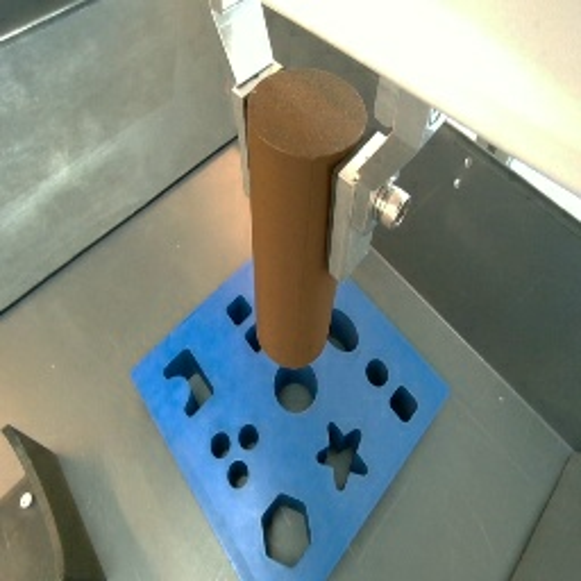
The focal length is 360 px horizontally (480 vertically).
What distance separates pixel (221, 457) from the camera in cm? Just the number. -> 34.6
how far between pixel (221, 457) and pixel (425, 434)
Report lengths in cm. Just the number. -> 21.5
What's the range from the camera to pixel (73, 455) in cm? Just the number. -> 36.6
